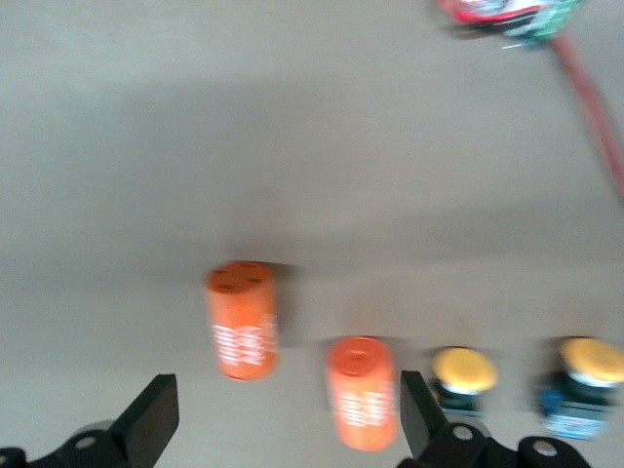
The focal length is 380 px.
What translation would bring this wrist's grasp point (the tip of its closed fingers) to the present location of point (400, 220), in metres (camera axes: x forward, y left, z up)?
(0.093, -0.068, 0.074)

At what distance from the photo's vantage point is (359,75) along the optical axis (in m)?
0.220

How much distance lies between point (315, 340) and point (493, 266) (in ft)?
0.489

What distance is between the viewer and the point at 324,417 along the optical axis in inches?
13.83

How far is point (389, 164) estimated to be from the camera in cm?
24.1

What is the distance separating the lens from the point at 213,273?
0.890 feet

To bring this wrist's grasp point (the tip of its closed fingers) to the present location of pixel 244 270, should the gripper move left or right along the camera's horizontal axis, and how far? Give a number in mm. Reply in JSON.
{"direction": "left", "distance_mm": 41}

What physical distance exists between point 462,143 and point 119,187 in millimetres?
234

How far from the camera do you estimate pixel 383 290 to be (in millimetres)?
284

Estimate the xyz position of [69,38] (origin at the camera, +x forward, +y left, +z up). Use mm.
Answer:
(227, 148, 121)

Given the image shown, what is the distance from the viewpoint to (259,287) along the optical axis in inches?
10.09

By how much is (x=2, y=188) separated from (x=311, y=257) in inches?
9.22

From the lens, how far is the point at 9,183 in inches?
10.82

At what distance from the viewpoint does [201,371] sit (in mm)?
340

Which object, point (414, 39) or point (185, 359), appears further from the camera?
point (185, 359)

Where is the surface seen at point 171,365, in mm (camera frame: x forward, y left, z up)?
(340, 130, -115)

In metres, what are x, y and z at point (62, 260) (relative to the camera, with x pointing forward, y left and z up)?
(0.301, 0.203, -0.018)

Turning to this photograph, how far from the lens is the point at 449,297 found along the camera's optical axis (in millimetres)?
281

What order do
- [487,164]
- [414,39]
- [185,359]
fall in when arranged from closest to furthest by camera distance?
[414,39]
[487,164]
[185,359]

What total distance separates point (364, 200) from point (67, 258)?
239 mm

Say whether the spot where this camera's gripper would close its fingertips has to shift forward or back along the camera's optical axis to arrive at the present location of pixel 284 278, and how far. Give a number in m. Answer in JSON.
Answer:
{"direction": "forward", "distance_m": 0.124}

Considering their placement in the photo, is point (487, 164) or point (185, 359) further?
point (185, 359)

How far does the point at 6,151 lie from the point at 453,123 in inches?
11.93

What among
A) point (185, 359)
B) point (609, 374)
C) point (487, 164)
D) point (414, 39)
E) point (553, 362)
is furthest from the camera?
point (185, 359)

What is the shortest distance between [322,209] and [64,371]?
302 millimetres

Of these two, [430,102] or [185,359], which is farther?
[185,359]

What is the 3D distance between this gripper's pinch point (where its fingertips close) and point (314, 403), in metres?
0.201
